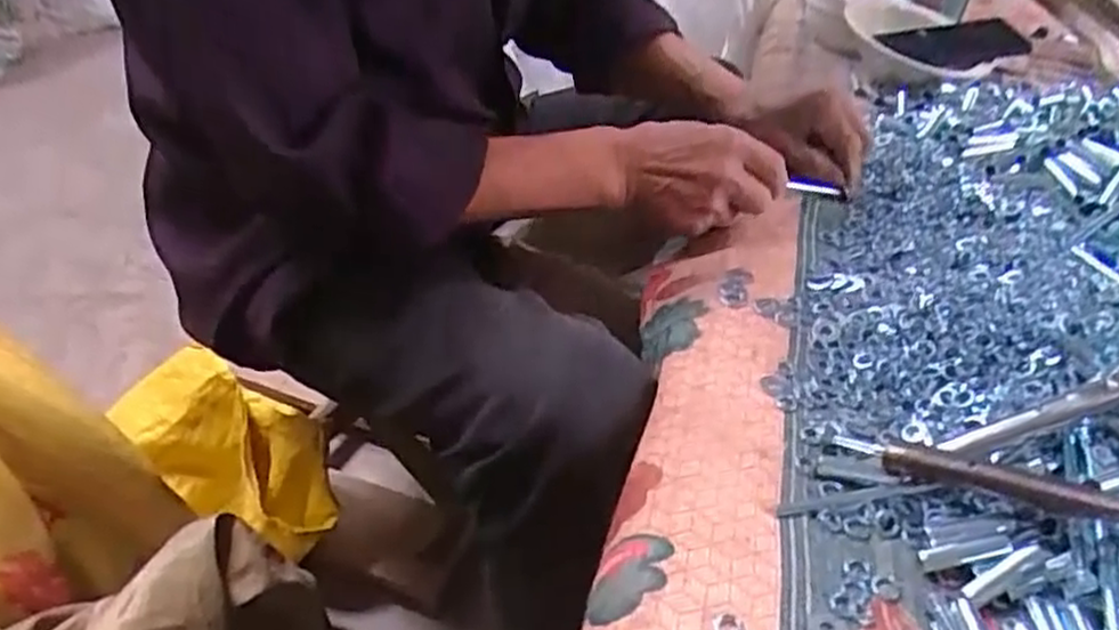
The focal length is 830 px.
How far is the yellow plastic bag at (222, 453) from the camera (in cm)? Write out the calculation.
Edge pixels: (129, 388), (335, 525)
Actual size ≈ 27.1 cm
Apparent size = √((335 - 129)² + (525 - 388)²) = 247 px
Depth = focal length · actual size / apparent size = 830 · 27.1 / 247 = 91.1 cm
